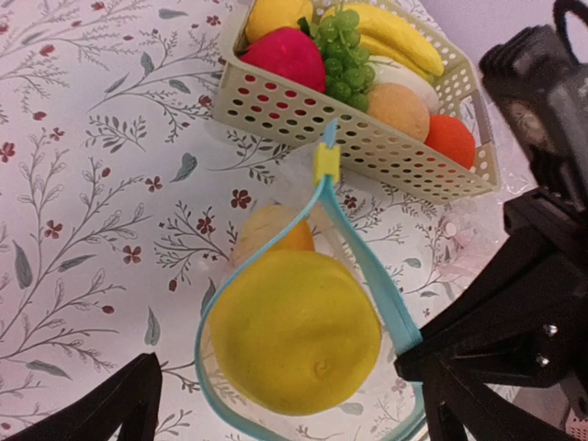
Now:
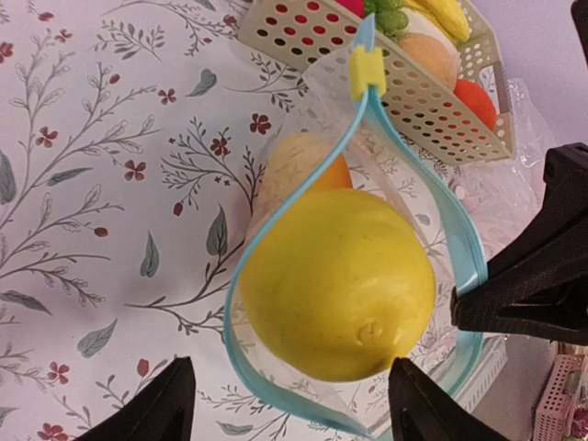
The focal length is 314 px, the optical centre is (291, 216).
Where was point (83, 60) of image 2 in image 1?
[76, 156]
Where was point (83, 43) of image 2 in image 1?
[74, 140]
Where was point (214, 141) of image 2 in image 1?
[199, 220]
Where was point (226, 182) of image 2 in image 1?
[213, 257]
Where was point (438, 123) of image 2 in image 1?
[415, 170]
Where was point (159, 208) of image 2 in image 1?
[156, 285]
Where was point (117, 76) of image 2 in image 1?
[107, 170]
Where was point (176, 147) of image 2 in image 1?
[166, 230]
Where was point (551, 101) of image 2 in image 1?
hidden
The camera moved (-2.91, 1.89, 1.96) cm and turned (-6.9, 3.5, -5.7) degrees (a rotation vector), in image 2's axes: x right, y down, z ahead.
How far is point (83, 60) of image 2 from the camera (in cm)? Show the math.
Match in image 1: (76, 156)
Lens distortion: too large to triangulate
Estimated depth ≈ 15.7 cm
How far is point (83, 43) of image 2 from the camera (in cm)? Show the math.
Match in image 1: (74, 140)
Lens distortion: too large to triangulate
Estimated depth ≈ 15.7 cm
